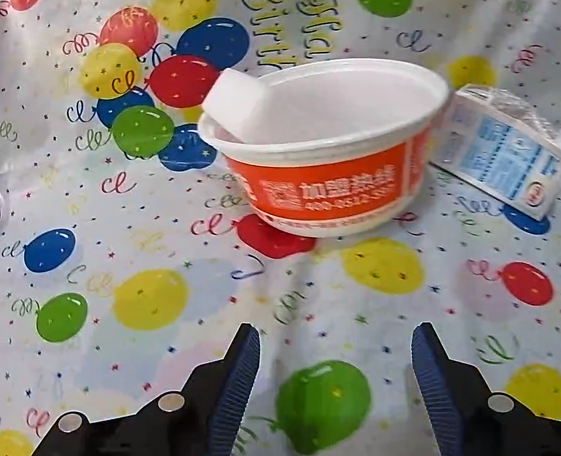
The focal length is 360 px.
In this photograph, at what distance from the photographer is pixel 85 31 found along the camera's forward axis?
216 millimetres

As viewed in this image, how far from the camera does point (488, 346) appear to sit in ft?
0.527

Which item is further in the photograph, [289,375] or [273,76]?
[273,76]

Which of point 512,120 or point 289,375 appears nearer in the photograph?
point 289,375

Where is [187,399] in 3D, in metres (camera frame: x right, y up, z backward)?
(-0.024, -0.041, -0.078)

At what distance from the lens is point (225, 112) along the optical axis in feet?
0.567

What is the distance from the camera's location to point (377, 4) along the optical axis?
0.218 m

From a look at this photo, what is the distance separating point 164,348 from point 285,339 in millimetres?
63

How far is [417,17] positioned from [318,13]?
0.076 m

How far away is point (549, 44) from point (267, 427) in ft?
1.178

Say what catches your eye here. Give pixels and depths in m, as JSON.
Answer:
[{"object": "balloon-print cloth", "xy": [155, 301], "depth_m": 0.192}, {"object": "orange-and-white bowl", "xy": [330, 150], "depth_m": 0.150}, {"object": "blue-and-white carton", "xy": [505, 150], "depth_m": 0.220}]

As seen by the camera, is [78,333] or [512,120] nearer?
[78,333]

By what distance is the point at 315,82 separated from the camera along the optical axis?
0.246 m

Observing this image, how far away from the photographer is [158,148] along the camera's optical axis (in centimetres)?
27.6

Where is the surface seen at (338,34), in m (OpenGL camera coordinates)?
(0.038, 0.143, -0.235)

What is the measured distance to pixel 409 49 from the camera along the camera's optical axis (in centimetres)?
24.1

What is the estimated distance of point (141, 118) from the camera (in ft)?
0.858

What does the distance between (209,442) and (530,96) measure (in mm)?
353
